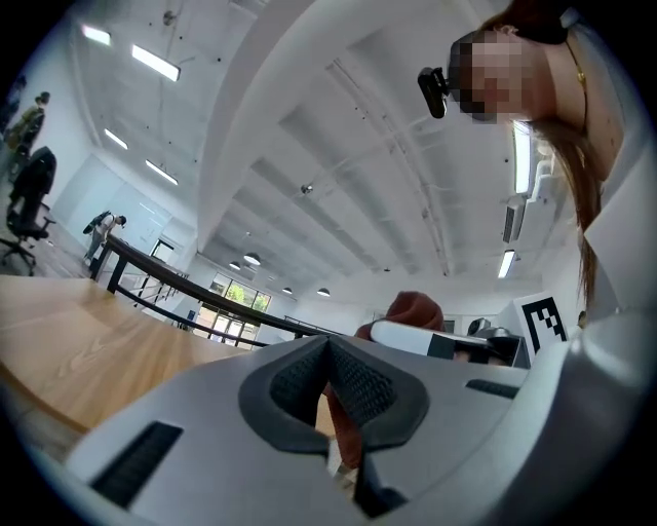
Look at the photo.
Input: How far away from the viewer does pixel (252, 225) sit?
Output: 5.25 m
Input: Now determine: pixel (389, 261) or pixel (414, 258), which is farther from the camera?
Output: pixel (389, 261)
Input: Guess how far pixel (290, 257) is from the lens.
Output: 6.65 m
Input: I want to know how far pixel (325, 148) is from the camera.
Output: 2.39 m
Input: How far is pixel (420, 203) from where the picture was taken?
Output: 2.59 m
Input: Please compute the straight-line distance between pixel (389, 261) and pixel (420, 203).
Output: 2.87 m
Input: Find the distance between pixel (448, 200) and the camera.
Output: 2.35 m
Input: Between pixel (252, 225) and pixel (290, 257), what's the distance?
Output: 2.11 m
